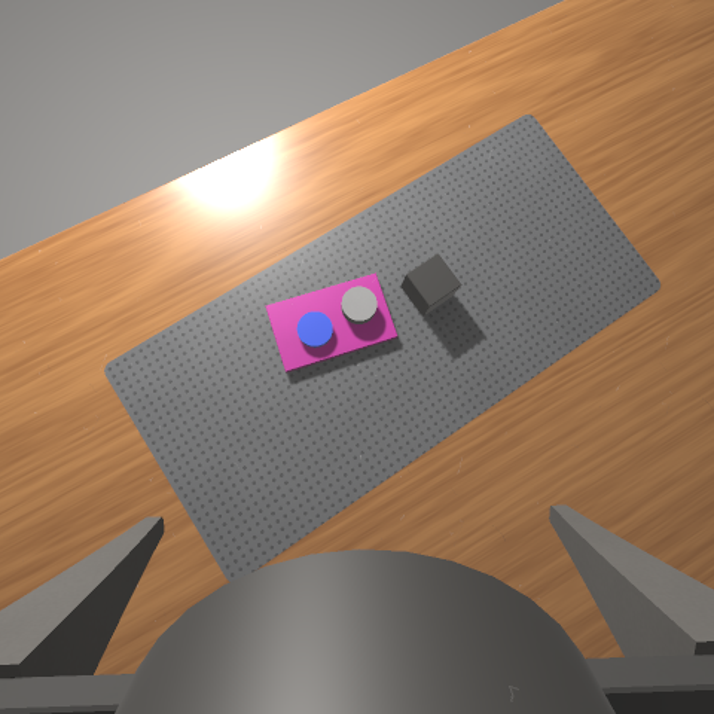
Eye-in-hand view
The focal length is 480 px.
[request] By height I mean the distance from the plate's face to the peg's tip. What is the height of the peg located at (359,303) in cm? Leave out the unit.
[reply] 1.5
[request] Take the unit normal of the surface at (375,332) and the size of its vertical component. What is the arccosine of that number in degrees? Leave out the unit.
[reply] 1
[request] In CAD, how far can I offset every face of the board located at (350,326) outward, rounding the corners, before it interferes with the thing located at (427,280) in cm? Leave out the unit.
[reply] 2.1
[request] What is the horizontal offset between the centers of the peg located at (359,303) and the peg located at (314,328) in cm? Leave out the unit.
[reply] 4.8
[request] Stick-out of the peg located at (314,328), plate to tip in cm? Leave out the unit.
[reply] 0.9
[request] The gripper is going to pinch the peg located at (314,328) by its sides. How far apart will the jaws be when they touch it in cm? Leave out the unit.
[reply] 3.4
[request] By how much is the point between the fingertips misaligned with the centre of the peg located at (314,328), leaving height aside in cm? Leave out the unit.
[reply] 12.7
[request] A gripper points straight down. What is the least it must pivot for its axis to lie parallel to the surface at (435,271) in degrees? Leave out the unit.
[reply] 90
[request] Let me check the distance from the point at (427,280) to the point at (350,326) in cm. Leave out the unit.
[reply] 8.6
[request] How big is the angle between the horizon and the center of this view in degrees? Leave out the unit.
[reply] 80
